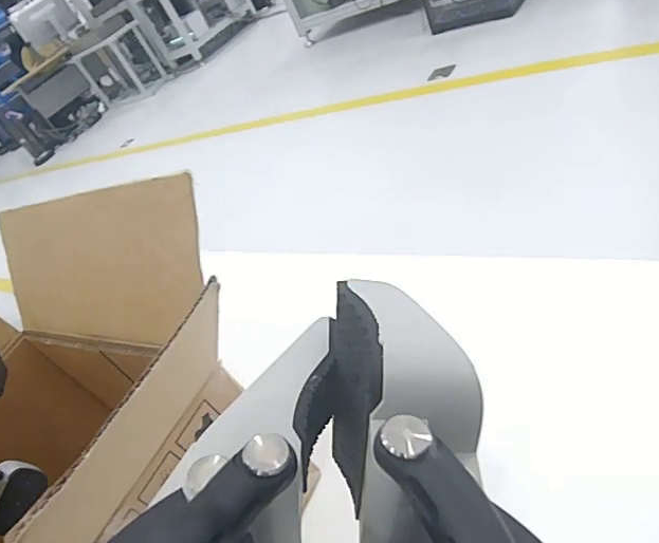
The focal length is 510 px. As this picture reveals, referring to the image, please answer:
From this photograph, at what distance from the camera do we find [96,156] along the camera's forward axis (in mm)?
4243

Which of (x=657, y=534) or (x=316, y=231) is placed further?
(x=316, y=231)

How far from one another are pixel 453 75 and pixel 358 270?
204.7 cm

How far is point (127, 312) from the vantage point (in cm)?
37.5

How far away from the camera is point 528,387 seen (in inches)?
15.40

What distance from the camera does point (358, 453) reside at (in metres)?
0.107

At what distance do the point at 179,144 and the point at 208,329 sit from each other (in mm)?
3424

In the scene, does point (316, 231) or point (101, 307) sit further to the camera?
point (316, 231)

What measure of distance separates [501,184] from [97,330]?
4.787 ft

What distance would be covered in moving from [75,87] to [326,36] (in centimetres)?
293.0

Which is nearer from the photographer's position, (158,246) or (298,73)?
(158,246)

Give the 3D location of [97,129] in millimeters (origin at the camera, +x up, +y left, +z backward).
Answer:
(1330, 2238, -4967)

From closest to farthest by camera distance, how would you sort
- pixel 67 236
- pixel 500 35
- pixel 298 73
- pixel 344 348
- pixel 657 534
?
pixel 344 348
pixel 657 534
pixel 67 236
pixel 500 35
pixel 298 73

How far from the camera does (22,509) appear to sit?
38.6 cm

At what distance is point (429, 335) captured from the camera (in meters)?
0.102

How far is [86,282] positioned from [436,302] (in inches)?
12.47

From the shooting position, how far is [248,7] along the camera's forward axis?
5168 millimetres

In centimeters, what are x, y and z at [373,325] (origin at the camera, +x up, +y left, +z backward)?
(-1.2, -0.8, -10.6)

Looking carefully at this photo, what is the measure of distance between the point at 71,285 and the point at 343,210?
157.1cm

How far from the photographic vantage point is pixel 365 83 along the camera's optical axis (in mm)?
2780

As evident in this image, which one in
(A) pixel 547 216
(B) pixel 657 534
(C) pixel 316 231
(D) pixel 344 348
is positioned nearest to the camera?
(D) pixel 344 348

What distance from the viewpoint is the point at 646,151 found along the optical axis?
1447mm

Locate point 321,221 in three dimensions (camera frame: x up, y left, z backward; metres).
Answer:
(0.180, 0.052, -1.962)
